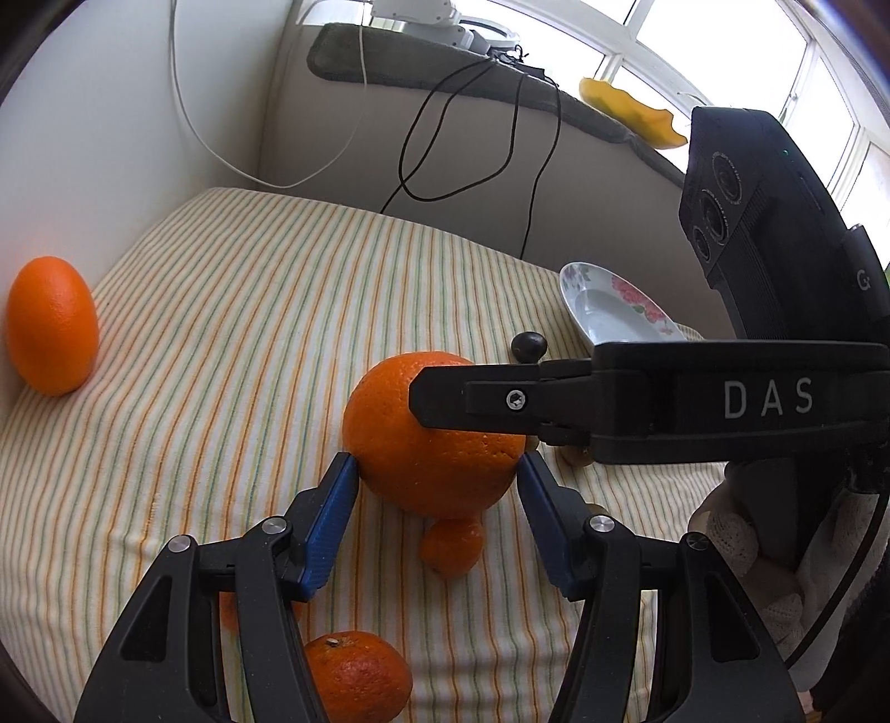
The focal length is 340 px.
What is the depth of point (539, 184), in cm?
40.1
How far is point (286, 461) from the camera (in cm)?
13.6
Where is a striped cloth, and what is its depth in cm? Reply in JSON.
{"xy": [242, 320], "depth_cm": 17.5}
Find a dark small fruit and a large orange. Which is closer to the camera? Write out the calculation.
Dark small fruit: at (527, 347), depth ≈ 22.0 cm
Large orange: at (434, 473), depth ≈ 10.7 cm
Depths: 10.7 < 22.0
Closer to the camera: large orange
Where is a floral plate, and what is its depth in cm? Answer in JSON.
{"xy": [607, 307], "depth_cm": 31.1}
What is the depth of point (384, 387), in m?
0.120
